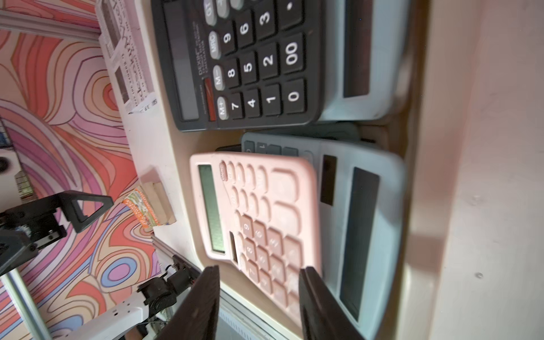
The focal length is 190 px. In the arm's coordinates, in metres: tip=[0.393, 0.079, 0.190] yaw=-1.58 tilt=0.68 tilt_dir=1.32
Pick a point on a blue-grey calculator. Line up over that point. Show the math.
Blue-grey calculator: at (362, 220)
Spot straight below the gripper: (308, 229)
Offset right in the picture ~ 0.029 m
Offset up in the picture ~ 0.011 m
Picture right, in the arm's axes = (cos(yaw), sin(yaw)) = (cos(-1.58), sin(-1.58)) = (-0.009, -1.000)
Picture up, in the arm's axes = (-sin(yaw), cos(yaw)) = (1.000, -0.009)
Move = offset right * picture right + offset up * picture up = 0.029 * (-0.009, -1.000) + 0.011 * (1.000, -0.009) = (0.011, -0.029) m
Target = tip + move = (0.393, 0.079) + (0.011, -0.029) = (0.404, 0.050) m
Distance to move = sqrt(0.011**2 + (-0.029)**2) = 0.031 m
Lined up before moving (within 0.02 m)? 0.031 >= 0.02, so no
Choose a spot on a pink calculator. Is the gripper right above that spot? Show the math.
Pink calculator: at (265, 212)
Spot straight below the gripper: (308, 229)
Offset right in the picture ~ -0.041 m
Offset up in the picture ~ -0.003 m
Picture right, in the arm's axes = (cos(yaw), sin(yaw)) = (cos(-1.58), sin(-1.58)) = (-0.009, -1.000)
Picture up, in the arm's axes = (-sin(yaw), cos(yaw)) = (1.000, -0.009)
Move = offset right * picture right + offset up * picture up = -0.041 * (-0.009, -1.000) + (-0.003) * (1.000, -0.009) = (-0.003, 0.041) m
Target = tip + move = (0.393, 0.079) + (-0.003, 0.041) = (0.390, 0.120) m
Distance to move = sqrt((-0.003)**2 + 0.041**2) = 0.041 m
Lined up (within 0.02 m)? 0.041 >= 0.02, so no
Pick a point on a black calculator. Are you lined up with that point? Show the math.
Black calculator: at (250, 59)
Spot straight below the gripper: (308, 229)
Offset right in the picture ~ -0.053 m
Offset up in the picture ~ 0.105 m
Picture right, in the arm's axes = (cos(yaw), sin(yaw)) = (cos(-1.58), sin(-1.58)) = (-0.009, -1.000)
Picture up, in the arm's axes = (-sin(yaw), cos(yaw)) = (1.000, -0.009)
Move = offset right * picture right + offset up * picture up = -0.053 * (-0.009, -1.000) + 0.105 * (1.000, -0.009) = (0.105, 0.052) m
Target = tip + move = (0.393, 0.079) + (0.105, 0.052) = (0.498, 0.131) m
Distance to move = sqrt(0.105**2 + 0.052**2) = 0.117 m
Lined up (within 0.02 m)? 0.117 >= 0.02, so no
